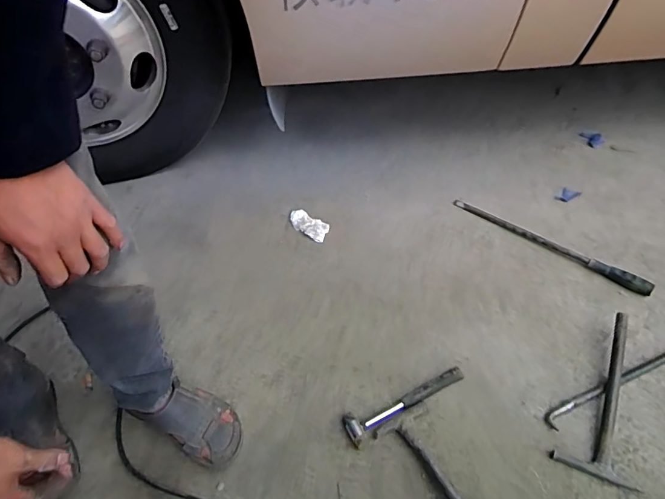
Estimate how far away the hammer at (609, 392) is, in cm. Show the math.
Opposite edges: (618, 312), (630, 492)
True size across the view ~ 31.5 cm
Size in pixels = sqrt((630 - 618)**2 + (492 - 312)**2) = 180 px
Focal length ~ 450 px
Depth = focal length * true size / size in pixels = 450 * 31.5 / 180 = 78.8 cm
